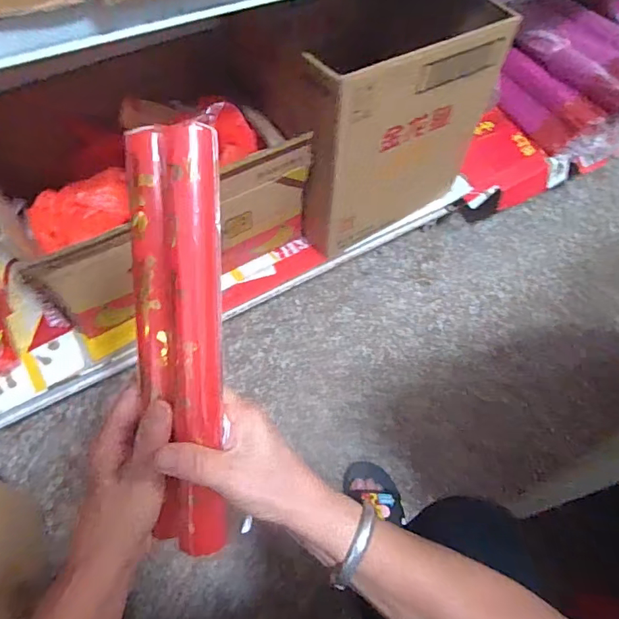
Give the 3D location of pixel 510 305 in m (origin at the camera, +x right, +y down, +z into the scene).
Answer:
(0.423, -0.009, 1.001)

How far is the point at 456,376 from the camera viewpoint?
946 mm

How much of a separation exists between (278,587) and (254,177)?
0.653 meters

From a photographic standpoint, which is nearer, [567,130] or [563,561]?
[563,561]

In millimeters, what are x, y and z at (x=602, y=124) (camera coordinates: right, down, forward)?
(575, -363, 930)

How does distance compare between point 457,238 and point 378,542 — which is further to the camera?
point 457,238

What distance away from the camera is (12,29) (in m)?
0.377

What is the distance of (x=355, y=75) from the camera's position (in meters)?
0.603

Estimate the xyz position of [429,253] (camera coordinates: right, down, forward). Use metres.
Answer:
(0.272, -0.126, 1.072)

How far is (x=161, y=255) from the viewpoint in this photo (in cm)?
31.2

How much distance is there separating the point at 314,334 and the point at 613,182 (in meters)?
0.796

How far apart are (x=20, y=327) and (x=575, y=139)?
3.652ft

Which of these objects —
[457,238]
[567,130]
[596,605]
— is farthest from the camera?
[457,238]

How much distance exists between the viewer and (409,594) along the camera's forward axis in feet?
1.037

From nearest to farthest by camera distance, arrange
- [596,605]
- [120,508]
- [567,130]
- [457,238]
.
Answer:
1. [120,508]
2. [596,605]
3. [567,130]
4. [457,238]

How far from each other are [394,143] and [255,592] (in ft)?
2.476

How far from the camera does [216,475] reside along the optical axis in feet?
0.985

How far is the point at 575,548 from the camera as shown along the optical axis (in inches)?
29.16

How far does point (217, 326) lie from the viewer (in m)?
0.317

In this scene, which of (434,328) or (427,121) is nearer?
(427,121)

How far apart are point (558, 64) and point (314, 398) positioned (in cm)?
87.4

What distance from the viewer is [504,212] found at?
43.14 inches

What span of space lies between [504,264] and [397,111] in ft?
1.650
